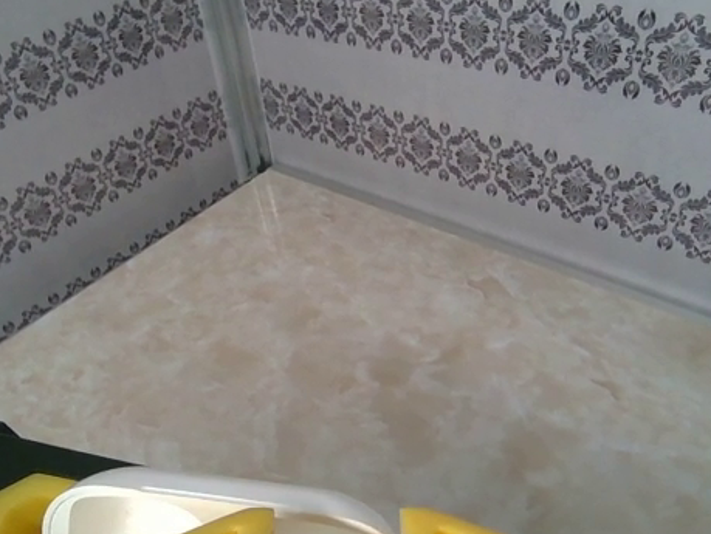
What is the depth value of pixel <471, 37>? Round it. Reply in plain English. Roughly 59 cm from the viewpoint.
Find the distance between the open case at <135, 520> and the camera. Round it. Reply in plain English. That's 10 cm.
Pick the nearer of pixel <305, 240> and pixel <349, 489>. Reply in plain English. Pixel <349, 489> is closer to the camera.
What is the distance between the camera and pixel <561, 206>? Round it. Reply in plain English. I'd say 62 cm.
I need to know which is nearer the camera, pixel <76, 8> or pixel <240, 14>. Reply in plain English. Pixel <76, 8>.
